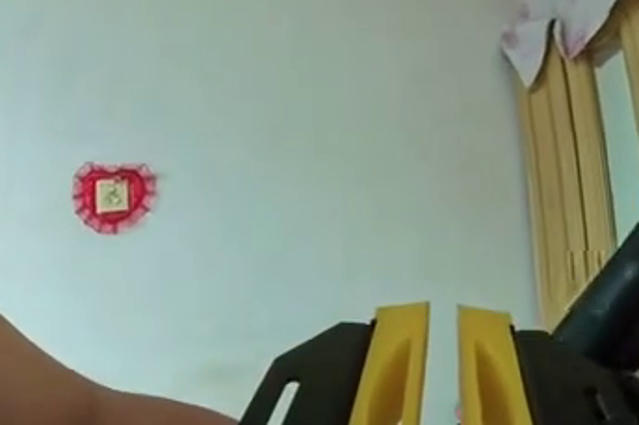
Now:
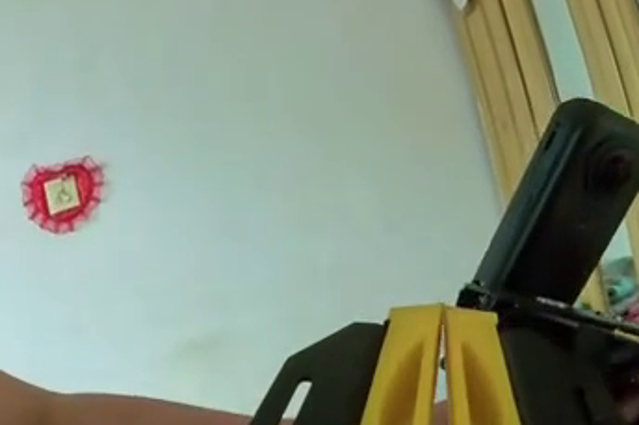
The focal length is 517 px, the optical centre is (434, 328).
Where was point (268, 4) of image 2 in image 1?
[342, 50]
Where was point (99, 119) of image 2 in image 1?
[160, 128]
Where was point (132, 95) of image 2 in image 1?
[197, 114]
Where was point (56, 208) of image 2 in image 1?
[104, 208]
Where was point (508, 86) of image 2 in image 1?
[561, 167]
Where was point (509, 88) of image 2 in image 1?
[563, 169]
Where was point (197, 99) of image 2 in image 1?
[260, 130]
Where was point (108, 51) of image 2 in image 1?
[181, 66]
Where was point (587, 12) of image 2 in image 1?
out of view
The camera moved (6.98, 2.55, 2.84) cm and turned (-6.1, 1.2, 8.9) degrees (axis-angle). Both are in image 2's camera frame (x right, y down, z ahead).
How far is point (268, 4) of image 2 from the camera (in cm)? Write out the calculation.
Same point in image 1: (342, 50)
Lens distortion: too large to triangulate
Depth ~ 208.0 cm
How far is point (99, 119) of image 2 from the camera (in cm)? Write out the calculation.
Same point in image 1: (160, 128)
Lens distortion: too large to triangulate
Depth ~ 192.3 cm
